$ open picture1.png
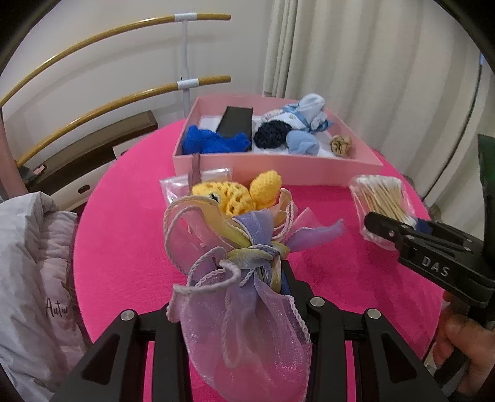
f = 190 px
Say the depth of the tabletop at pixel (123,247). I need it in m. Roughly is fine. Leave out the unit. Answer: 0.19
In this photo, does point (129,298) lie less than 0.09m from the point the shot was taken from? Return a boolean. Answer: false
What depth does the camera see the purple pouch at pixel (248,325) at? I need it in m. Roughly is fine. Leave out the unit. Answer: 0.07
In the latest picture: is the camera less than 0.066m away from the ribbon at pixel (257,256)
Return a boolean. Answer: false
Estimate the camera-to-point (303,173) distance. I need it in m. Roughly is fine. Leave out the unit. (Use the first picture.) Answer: 0.25
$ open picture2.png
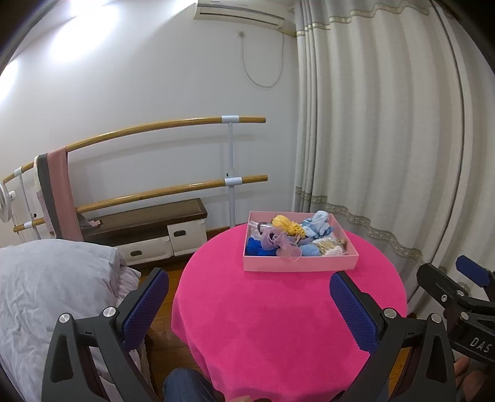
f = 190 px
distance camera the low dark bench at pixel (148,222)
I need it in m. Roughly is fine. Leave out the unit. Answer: 1.33
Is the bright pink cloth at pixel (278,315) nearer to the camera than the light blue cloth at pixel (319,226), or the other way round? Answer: bright pink cloth
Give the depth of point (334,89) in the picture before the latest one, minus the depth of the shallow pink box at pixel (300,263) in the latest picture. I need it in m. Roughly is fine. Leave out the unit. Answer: 0.52
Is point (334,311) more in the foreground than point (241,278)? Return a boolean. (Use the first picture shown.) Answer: true
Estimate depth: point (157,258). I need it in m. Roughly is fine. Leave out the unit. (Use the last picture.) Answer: 1.43
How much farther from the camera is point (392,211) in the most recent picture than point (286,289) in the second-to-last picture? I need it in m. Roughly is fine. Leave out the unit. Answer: 0.83
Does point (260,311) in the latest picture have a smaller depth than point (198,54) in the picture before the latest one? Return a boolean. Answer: true
